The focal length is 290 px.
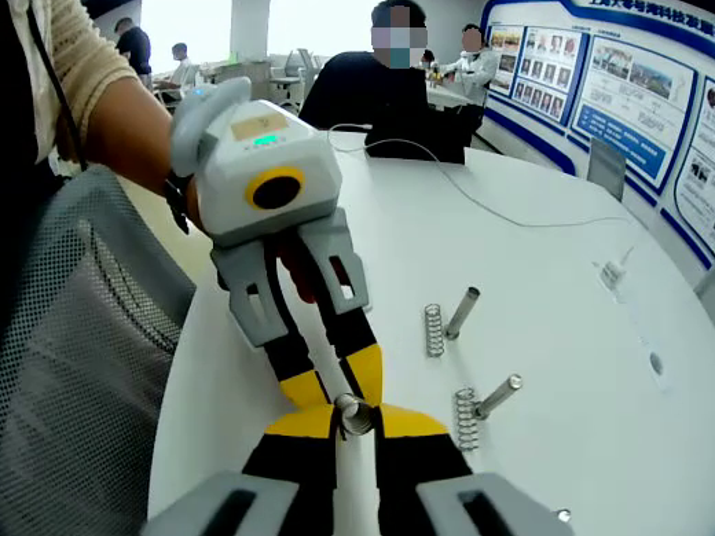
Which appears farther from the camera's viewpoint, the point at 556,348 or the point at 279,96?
the point at 279,96

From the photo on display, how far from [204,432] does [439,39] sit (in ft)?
15.83

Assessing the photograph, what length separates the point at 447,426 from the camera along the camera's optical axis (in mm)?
192

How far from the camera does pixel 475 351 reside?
0.809 ft

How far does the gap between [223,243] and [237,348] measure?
113mm

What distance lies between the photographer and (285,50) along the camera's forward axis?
3.27 meters

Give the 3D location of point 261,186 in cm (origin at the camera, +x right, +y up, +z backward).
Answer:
(-4.1, 3.6, -11.8)

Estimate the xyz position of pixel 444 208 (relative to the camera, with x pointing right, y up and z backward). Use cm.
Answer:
(13.8, 9.5, -43.8)

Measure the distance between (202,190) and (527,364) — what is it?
29.6 cm

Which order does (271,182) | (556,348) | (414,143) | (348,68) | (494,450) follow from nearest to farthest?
(271,182) < (494,450) < (556,348) < (414,143) < (348,68)

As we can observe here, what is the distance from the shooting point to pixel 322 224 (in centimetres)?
17.2

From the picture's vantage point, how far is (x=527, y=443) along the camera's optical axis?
17.8 centimetres

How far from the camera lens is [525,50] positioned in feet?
7.47

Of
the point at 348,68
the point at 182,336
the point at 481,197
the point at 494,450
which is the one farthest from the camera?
the point at 348,68

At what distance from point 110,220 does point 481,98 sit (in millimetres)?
2617

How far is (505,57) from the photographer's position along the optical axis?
2.72m

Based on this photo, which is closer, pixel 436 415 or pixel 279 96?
pixel 436 415

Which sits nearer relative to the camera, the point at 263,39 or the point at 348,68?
the point at 348,68

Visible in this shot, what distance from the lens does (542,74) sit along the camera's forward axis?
2.15 metres

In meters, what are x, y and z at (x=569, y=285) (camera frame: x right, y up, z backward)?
(0.304, -0.024, -0.335)

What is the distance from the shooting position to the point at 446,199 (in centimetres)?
46.0

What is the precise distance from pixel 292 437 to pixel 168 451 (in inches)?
6.38

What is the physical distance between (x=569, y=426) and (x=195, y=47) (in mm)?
5045
